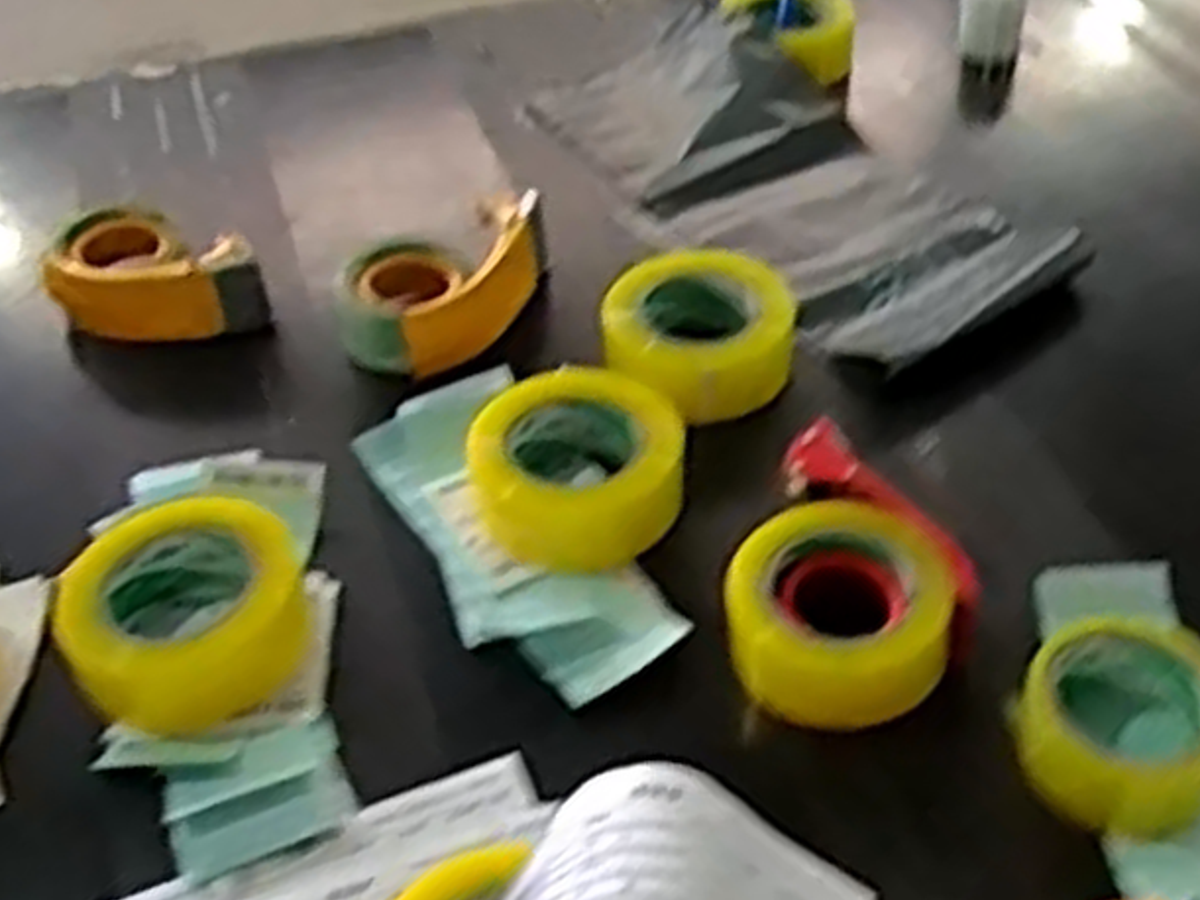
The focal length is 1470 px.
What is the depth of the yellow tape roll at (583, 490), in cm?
91.1
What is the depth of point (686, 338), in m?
0.993
